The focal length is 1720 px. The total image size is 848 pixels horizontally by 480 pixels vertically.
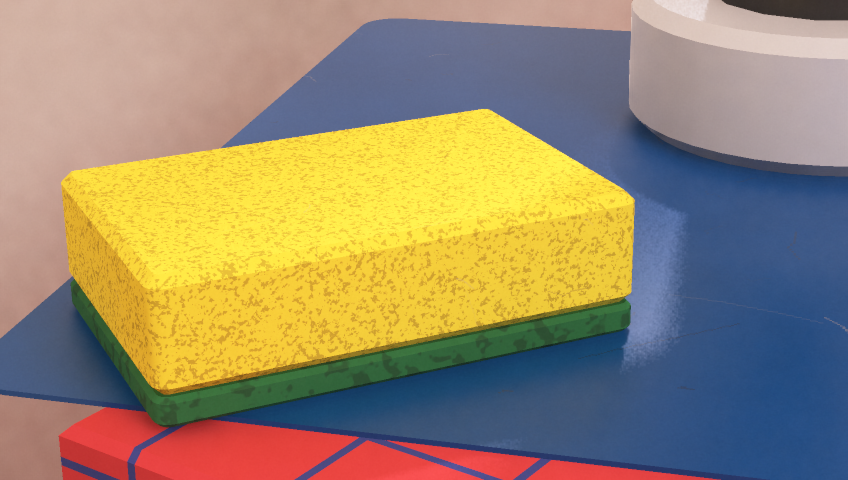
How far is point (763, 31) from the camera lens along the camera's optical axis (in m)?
0.42

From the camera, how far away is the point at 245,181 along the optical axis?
340mm

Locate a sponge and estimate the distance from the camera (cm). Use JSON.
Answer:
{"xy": [342, 260], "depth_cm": 30.9}

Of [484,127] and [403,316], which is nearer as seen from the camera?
[403,316]

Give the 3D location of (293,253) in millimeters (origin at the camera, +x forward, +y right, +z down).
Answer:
(306, -23, 2)

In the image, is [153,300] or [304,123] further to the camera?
[304,123]

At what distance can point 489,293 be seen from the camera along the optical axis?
325 mm

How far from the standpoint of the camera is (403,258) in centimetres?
31.4

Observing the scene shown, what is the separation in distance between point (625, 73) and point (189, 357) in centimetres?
24.2

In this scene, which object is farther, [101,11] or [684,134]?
[101,11]

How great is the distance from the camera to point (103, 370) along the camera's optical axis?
1.078 ft

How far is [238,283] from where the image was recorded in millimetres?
302

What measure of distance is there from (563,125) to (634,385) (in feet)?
0.51

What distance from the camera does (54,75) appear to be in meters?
0.61

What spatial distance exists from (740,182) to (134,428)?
17.9 cm

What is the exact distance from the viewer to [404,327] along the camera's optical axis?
0.32 metres

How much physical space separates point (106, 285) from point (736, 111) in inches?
6.88

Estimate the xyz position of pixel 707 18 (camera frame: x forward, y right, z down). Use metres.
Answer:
(0.432, 0.071, -0.056)
